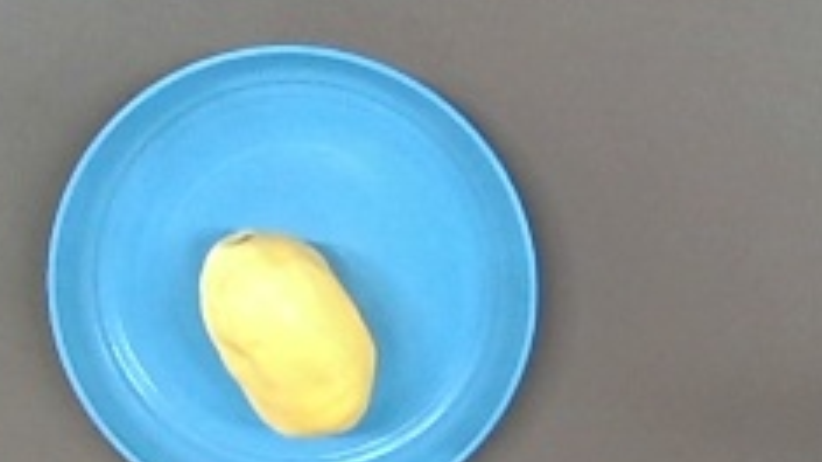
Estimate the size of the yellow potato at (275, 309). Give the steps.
Actual size ≈ 8.9 cm
Opposite edges: (230, 234), (347, 430)
Size in the image = √((347 - 230)² + (430 - 234)²) = 228 px
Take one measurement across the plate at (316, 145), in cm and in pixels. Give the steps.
Actual size ≈ 20.0 cm
Opposite edges: (47, 285), (536, 285)
Size in the image = 536 - 47 = 489 px
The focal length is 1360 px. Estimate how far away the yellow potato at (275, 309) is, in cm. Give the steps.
Depth = focal length × actual size / size in the image = 1360 × 8.9 / 228 = 53.1 cm
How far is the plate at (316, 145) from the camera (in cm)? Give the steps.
Depth = focal length × actual size / size in the image = 1360 × 20.0 / 489 = 55.6 cm
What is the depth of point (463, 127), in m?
0.540
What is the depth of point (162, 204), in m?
0.558
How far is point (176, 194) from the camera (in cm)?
55.8
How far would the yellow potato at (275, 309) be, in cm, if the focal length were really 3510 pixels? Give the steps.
Depth = focal length × actual size / size in the image = 3510 × 8.9 / 228 = 137.0 cm
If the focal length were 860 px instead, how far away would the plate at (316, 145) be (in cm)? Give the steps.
Depth = focal length × actual size / size in the image = 860 × 20.0 / 489 = 35.2 cm
